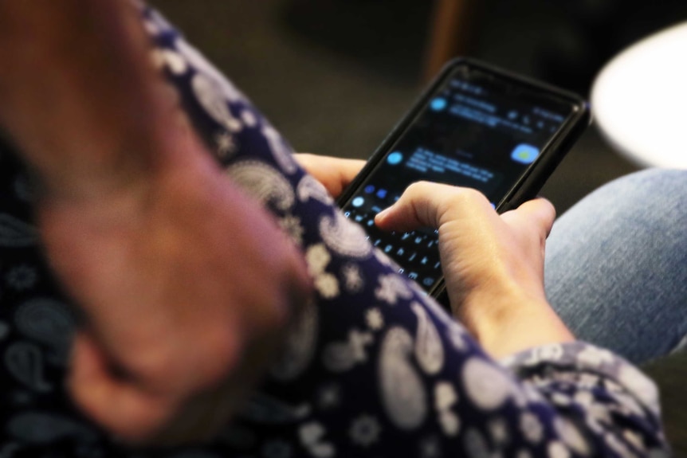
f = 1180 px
### What distance is the black smartphone @ (465, 154) from the camera at? Give it in cm. Just the number.
54.5

### Would the spot at (526, 130) be more than 31 cm from the camera in this shot? True or false?
True

### Find the depth of the spot at (210, 213). Give it in cm. Just the number.
29.7

### What's the distance from my viewpoint to the spot at (461, 262)? Give it in cm. Just the number.
44.9

### If I'm looking through this camera, how far away is the spot at (217, 387)? Give it in cm. Just the number.
29.7

### Roughly how far is the spot at (210, 213) from the black smartphone @ (465, 154) in the actual scene? Give it in cm. Just the number.
26.6

### Distance, the spot at (217, 387) to the spot at (526, 130)? Give it in cm. Just the number.
28.8

